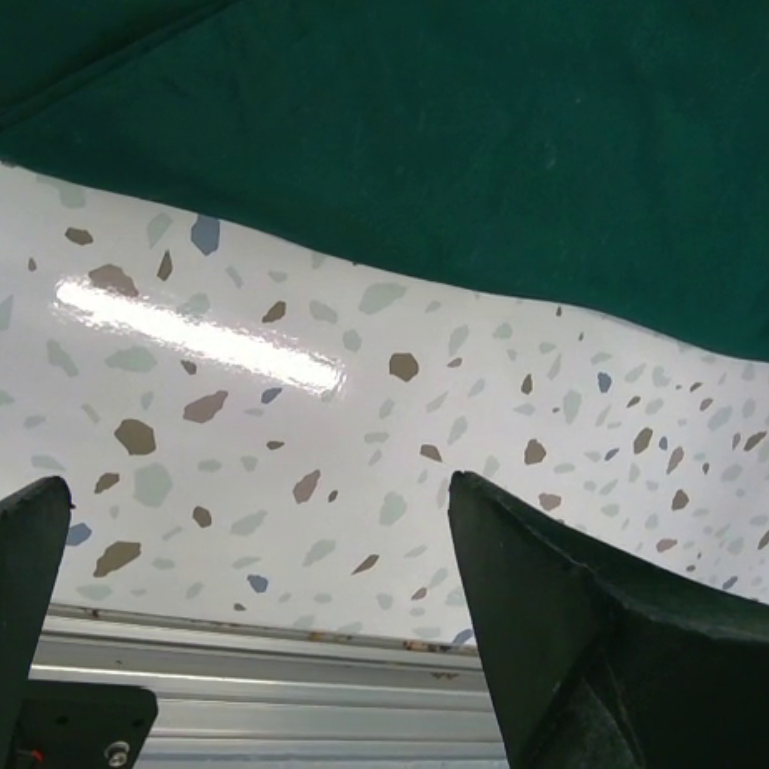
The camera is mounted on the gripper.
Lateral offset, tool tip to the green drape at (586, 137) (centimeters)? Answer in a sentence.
For the fingers to line up with the green drape at (586, 137), the hand should shift 13.4 centimeters right.
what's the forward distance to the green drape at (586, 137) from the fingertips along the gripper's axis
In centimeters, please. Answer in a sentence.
Ignoring sideways offset, the green drape at (586, 137) is ahead of the fingertips along the approach axis by 17.7 centimeters.
